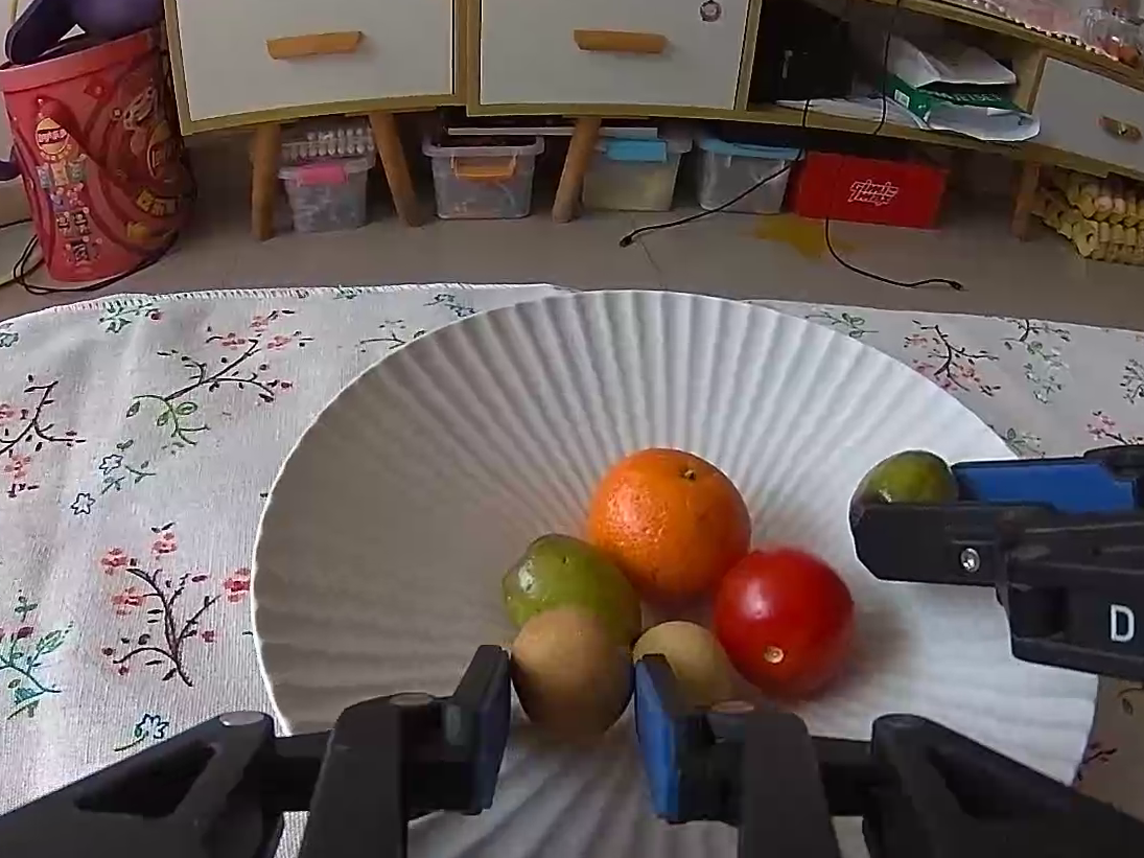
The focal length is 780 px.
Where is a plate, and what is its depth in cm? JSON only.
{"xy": [475, 442], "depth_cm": 22.6}
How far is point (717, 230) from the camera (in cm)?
114.4
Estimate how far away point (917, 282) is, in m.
1.09
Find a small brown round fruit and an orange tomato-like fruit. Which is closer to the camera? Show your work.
Small brown round fruit: pixel (574, 678), depth ≈ 14.8 cm
Orange tomato-like fruit: pixel (667, 513), depth ≈ 19.3 cm
Comparison: 14.8 < 19.3
Closer to the camera: small brown round fruit
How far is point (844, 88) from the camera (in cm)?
104.6
